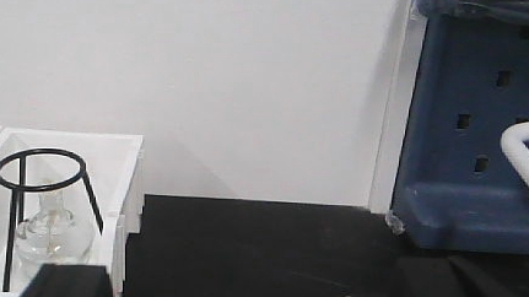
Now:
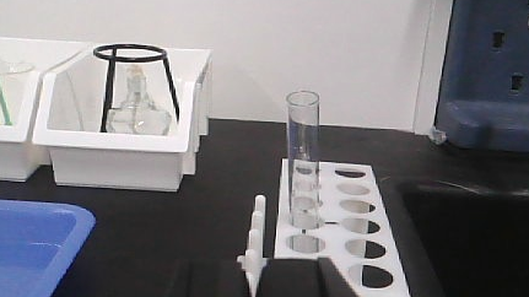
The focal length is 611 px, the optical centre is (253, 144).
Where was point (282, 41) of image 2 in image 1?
[226, 114]
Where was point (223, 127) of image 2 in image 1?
[160, 210]
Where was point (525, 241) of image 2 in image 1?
out of view
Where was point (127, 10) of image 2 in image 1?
[43, 80]
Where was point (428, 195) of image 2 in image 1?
out of view
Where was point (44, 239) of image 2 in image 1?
out of view
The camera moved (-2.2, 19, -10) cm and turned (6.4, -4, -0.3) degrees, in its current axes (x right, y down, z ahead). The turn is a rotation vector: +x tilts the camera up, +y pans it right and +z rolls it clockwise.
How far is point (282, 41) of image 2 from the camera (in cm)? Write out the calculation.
Same point in image 1: (226, 114)
Lens distortion: small
Corrected for the turn = (226, 114) rotated by (-6.4, 4, 0.3) degrees = (269, 182)
Parallax in y = 182 - 41 = 141 px
Pixels from centre = 182 - 144 = 38 px
Depth = (focal length × move down - pixels from centre × move ahead) / parallax = (611 × 19 - 38 × (-10)) / 141 = (11609 - (-380)) / 141 = 11989 / 141 = 85.0 cm
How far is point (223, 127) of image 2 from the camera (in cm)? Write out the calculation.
Same point in image 1: (160, 210)
Lens distortion: small
Corrected for the turn = (160, 210) rotated by (-6.4, 4, 0.3) degrees = (201, 279)
Parallax in y = 279 - 127 = 152 px
Pixels from centre = 279 - 144 = 135 px
Depth = (focal length × move down - pixels from centre × move ahead) / parallax = (611 × 19 - 135 × (-10)) / 152 = (11609 - (-1350)) / 152 = 12959 / 152 = 85.3 cm
